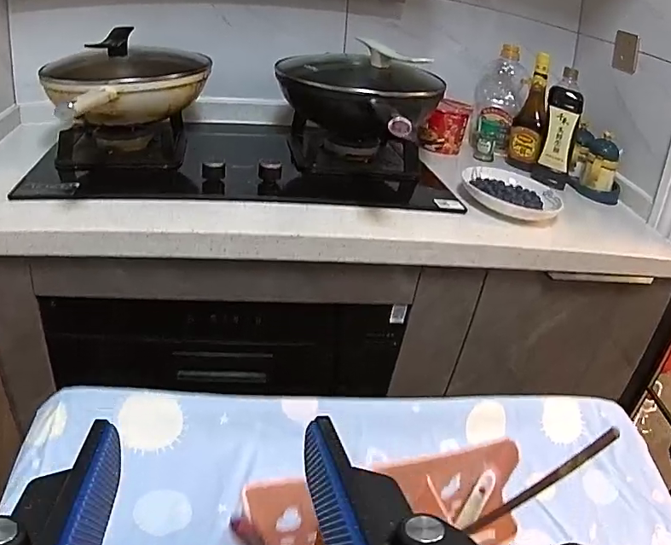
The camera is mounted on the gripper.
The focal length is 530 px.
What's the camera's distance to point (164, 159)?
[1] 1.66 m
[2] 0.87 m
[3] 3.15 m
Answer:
[2] 0.87 m
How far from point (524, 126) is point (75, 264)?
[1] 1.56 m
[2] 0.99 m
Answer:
[2] 0.99 m
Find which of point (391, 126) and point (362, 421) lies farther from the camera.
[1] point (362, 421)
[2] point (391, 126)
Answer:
[2] point (391, 126)
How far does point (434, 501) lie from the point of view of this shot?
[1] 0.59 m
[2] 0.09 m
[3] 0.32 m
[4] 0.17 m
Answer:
[3] 0.32 m
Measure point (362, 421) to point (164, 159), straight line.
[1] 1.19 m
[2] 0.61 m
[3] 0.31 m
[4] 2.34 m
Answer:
[2] 0.61 m
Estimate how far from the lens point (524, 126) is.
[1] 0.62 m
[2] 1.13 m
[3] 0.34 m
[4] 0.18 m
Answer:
[2] 1.13 m
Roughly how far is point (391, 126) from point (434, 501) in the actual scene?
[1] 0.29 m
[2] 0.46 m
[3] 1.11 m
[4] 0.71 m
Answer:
[2] 0.46 m
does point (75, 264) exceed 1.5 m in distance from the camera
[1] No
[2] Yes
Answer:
[1] No
